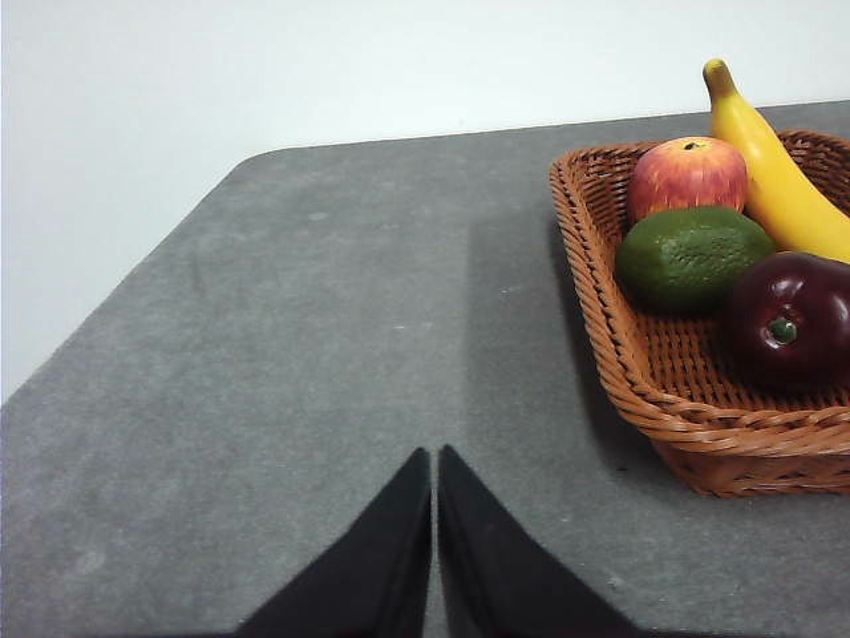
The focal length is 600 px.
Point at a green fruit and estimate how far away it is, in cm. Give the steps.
Position in the image: (683, 258)
Edges: (638, 301), (734, 210)
Span in the image = sqrt((734 - 638)^2 + (301 - 210)^2) = 132 px
Real span ≈ 6.9 cm
Depth = focal length * real span / span in the image = 600 * 6.9 / 132 = 31.4 cm
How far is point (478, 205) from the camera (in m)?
0.525
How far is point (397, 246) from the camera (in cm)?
47.1
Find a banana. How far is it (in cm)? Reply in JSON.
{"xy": [794, 213], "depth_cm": 34.4}
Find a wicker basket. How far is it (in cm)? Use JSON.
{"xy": [733, 437], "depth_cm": 19.7}
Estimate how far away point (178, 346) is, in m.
0.381
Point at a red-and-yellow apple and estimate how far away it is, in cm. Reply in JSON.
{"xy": [688, 172], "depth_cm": 35.3}
